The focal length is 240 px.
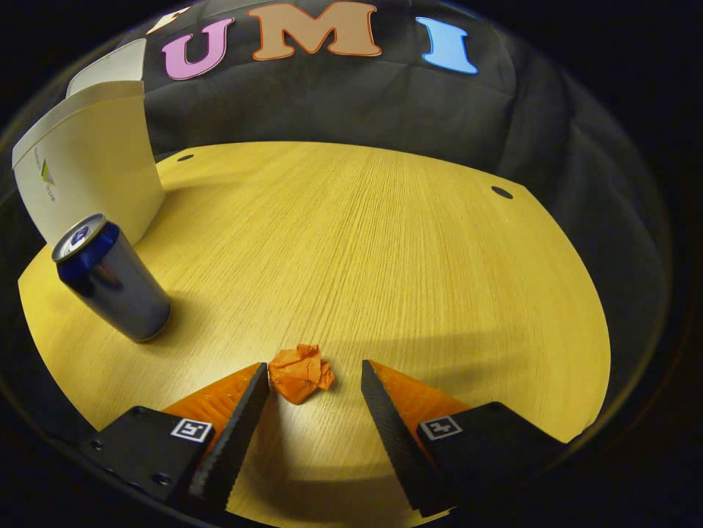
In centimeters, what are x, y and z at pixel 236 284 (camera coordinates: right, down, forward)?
(-10.4, 2.0, 20.2)

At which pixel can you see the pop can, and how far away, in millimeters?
(112, 279), 100 millimeters

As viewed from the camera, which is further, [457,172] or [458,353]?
[457,172]

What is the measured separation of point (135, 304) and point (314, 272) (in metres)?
0.161

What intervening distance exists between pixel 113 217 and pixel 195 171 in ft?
1.062

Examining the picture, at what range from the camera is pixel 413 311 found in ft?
0.659

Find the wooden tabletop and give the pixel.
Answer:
(405, 242)

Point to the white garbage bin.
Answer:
(90, 161)

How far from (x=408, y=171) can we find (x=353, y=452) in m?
0.529

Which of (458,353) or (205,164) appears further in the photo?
(205,164)

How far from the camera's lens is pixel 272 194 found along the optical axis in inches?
13.34

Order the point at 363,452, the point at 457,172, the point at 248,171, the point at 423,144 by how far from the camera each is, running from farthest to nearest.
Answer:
the point at 423,144
the point at 457,172
the point at 248,171
the point at 363,452

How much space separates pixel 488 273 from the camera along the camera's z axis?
254 millimetres

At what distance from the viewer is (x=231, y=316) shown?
176 millimetres

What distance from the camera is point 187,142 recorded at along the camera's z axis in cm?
60.6

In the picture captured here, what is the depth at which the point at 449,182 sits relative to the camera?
464mm

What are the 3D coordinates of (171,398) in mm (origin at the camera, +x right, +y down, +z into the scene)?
(-127, 110, 112)

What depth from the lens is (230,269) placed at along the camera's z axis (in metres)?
0.216

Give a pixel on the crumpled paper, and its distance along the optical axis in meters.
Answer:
(301, 372), 0.133 meters

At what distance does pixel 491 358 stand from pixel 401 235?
7.19 inches

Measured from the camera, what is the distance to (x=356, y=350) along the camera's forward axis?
16.7cm
